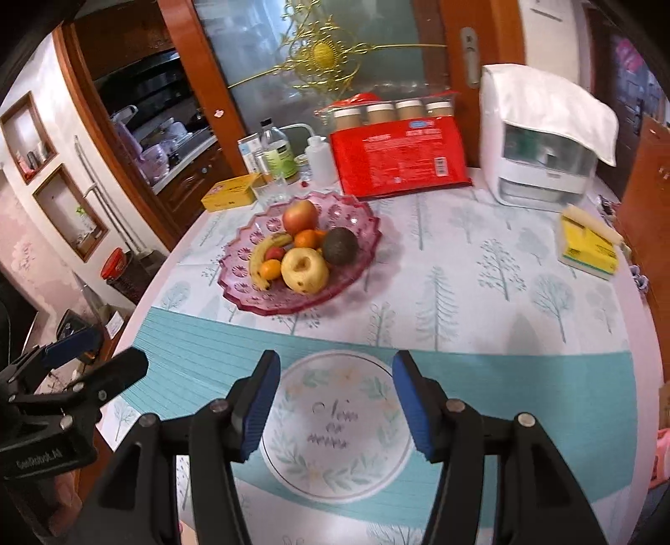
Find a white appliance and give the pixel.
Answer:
(539, 146)

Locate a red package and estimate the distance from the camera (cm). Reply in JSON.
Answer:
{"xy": [400, 157], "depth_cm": 45.7}

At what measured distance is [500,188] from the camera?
1.357 feet

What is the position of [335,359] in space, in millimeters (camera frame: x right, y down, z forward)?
(-1, 97, 338)

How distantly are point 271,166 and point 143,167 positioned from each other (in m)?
1.047

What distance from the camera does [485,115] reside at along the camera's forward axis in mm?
365

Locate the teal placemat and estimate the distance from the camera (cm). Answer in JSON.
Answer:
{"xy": [522, 399], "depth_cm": 23.8}

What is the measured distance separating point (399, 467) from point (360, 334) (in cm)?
18.8

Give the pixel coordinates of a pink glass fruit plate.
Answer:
(247, 293)

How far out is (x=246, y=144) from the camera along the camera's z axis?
653 millimetres

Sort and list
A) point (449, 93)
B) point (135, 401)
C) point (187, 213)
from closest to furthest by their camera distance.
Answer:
point (135, 401) → point (449, 93) → point (187, 213)

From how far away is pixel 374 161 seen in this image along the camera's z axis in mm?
466

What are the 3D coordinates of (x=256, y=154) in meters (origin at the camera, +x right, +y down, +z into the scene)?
(-0.225, -0.379, 0.628)

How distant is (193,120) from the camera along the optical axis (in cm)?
150.4

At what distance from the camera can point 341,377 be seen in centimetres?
32.1

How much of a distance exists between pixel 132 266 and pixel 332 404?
4.833ft

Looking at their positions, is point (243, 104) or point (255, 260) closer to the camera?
point (255, 260)

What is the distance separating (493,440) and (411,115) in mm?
546

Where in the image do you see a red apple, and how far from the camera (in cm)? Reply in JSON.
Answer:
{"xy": [300, 216], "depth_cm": 42.7}

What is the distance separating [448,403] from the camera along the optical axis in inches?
3.05

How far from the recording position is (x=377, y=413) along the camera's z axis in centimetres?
28.2

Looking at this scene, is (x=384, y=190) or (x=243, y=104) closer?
(x=384, y=190)

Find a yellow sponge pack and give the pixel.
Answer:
(589,247)
